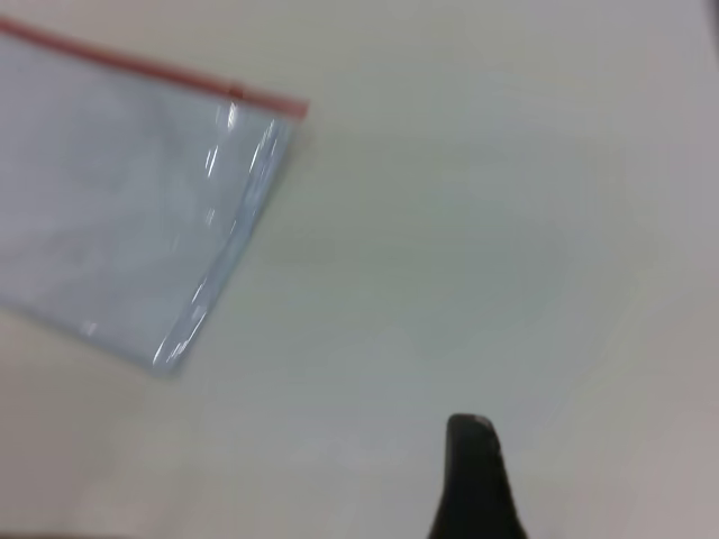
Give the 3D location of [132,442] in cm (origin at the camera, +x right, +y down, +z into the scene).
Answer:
(-14.8, 11.2, 46.0)

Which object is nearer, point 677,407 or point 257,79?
point 677,407

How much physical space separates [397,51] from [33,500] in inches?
17.22

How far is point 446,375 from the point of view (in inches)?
18.48

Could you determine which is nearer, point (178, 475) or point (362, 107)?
point (178, 475)

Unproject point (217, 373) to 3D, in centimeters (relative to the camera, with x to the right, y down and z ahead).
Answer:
(-9.5, 6.8, 47.6)

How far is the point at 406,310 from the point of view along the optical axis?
489mm

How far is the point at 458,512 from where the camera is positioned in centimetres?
9.2

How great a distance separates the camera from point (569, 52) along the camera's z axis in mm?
575

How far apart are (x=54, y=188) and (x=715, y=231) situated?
0.500 meters

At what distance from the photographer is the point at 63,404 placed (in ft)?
1.547

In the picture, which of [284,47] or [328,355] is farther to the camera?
[284,47]

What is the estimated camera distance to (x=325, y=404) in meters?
0.465

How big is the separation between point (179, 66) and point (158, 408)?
0.954 ft

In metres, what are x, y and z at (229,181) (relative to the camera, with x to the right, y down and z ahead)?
(-0.097, -0.074, 0.534)

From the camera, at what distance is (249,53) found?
58.5cm

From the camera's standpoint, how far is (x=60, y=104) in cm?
56.8

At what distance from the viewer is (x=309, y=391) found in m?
0.468

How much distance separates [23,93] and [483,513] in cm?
59.2

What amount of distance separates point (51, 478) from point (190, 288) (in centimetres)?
15.5

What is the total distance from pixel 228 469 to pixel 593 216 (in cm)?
31.9
